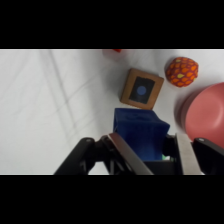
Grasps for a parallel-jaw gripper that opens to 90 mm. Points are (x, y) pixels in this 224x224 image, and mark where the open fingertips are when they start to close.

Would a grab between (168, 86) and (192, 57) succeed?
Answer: Yes

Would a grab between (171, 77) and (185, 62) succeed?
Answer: No

